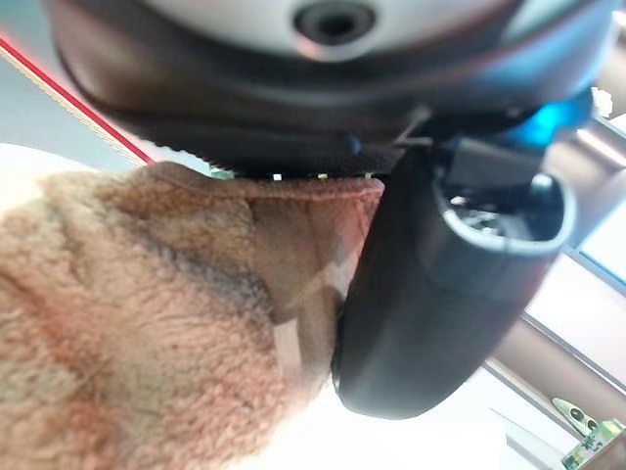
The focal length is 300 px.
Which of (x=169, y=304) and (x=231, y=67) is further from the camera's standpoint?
(x=169, y=304)

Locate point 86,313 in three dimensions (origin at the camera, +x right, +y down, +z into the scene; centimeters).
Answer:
(-5.6, 1.6, 6.9)

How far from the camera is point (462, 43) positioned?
46 mm

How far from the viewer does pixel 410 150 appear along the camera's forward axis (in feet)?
0.208

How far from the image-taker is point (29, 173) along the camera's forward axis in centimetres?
7.0

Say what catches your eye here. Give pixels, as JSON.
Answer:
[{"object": "cloth", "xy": [147, 322]}]

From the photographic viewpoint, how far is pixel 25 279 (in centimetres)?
6.3

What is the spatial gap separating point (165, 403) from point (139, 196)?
0.170ft

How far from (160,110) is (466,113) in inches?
2.31

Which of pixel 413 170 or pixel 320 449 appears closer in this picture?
pixel 413 170

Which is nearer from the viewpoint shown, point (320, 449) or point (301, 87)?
point (301, 87)

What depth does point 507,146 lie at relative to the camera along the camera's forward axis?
0.177ft

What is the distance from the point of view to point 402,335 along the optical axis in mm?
67

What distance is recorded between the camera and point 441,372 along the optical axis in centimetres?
7.0

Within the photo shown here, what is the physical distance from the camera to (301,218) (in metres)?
0.080

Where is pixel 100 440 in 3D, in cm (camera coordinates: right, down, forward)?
(-5.1, 4.4, 6.6)

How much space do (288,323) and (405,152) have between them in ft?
0.173

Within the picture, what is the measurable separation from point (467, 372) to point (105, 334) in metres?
0.087
